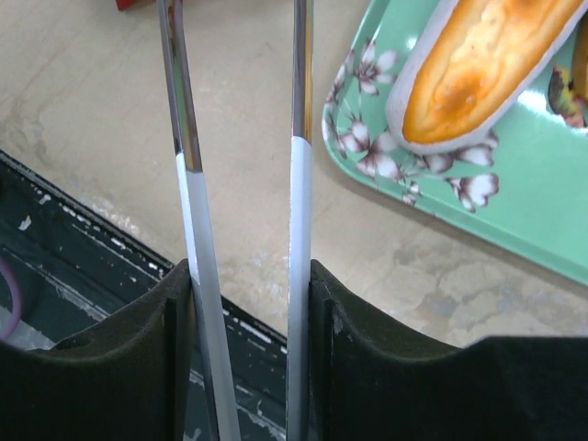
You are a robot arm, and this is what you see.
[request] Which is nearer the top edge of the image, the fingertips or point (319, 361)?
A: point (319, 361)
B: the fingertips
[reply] B
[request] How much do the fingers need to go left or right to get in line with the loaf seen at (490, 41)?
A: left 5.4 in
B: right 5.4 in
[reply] B
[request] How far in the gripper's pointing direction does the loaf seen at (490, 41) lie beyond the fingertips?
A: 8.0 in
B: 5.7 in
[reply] B
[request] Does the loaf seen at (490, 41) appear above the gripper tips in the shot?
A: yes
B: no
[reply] A
